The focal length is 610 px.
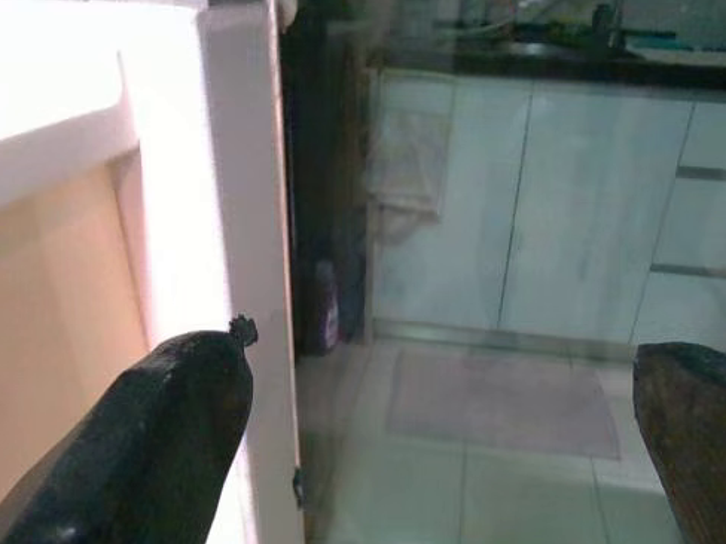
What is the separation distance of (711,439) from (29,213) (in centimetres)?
40.2

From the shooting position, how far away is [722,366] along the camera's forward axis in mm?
79

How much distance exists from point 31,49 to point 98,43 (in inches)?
2.00

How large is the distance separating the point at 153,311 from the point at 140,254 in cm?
5.3

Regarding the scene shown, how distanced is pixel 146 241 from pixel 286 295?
27.4cm

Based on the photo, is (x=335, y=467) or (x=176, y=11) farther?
(x=335, y=467)

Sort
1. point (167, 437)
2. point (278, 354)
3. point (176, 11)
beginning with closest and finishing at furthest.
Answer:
point (167, 437) < point (176, 11) < point (278, 354)

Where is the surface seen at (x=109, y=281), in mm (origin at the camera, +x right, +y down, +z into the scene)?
(-192, 8, 470)

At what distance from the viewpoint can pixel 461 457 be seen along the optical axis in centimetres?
87.2

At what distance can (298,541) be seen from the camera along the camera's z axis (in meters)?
0.847

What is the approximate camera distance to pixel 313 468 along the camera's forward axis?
0.896 meters

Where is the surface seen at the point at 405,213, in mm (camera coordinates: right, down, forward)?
(60, -81, 850)

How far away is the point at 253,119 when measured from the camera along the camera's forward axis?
54.1cm

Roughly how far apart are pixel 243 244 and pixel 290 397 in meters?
0.328

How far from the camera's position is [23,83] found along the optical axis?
0.450m

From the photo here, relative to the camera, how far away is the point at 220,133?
18.88 inches

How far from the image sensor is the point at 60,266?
0.417 meters

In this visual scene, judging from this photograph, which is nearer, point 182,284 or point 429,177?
point 182,284

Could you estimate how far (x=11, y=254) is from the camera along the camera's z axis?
1.225 feet

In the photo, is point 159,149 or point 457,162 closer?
point 159,149

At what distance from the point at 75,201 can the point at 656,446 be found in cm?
41.8

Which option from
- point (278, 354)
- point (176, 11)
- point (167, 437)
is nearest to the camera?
point (167, 437)

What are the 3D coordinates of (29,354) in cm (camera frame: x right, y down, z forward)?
(-21.3, 5.3, 39.6)
